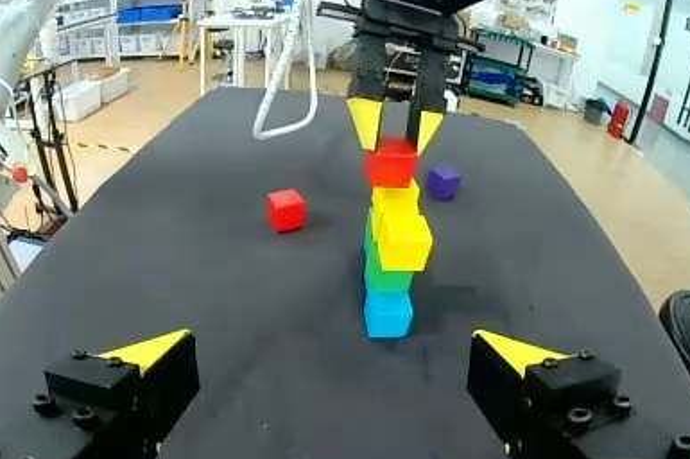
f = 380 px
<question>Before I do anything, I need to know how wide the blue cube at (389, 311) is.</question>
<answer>3.7 centimeters</answer>
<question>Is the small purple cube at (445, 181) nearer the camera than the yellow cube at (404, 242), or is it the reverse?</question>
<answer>The yellow cube</answer>
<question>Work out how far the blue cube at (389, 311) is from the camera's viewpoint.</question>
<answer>27.3 centimeters</answer>
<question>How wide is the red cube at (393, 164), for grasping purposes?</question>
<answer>3.7 centimeters</answer>
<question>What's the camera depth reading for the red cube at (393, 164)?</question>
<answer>27.5 centimeters</answer>
